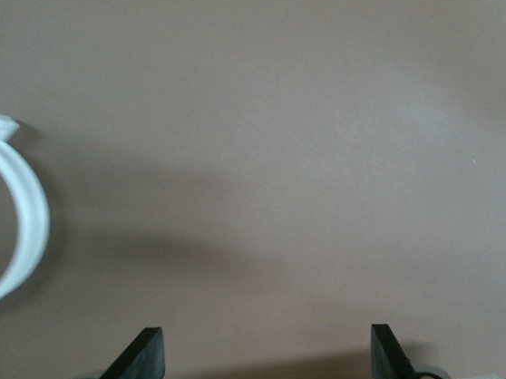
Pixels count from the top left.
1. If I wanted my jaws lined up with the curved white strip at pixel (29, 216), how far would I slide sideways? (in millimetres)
Left: 189 mm
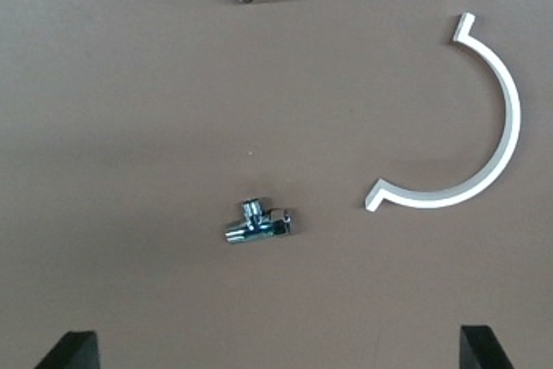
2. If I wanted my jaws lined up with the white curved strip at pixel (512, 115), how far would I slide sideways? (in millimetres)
Right: 176 mm
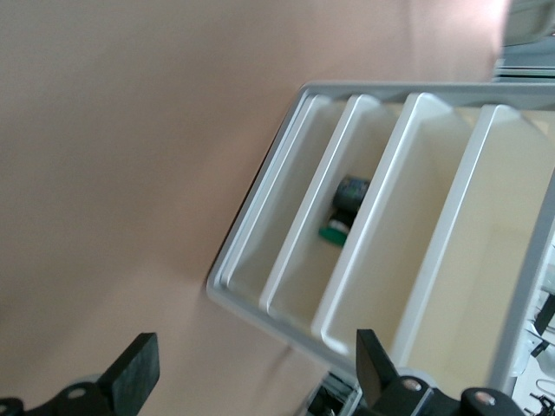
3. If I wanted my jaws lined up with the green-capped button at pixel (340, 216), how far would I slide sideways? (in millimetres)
Right: 77 mm
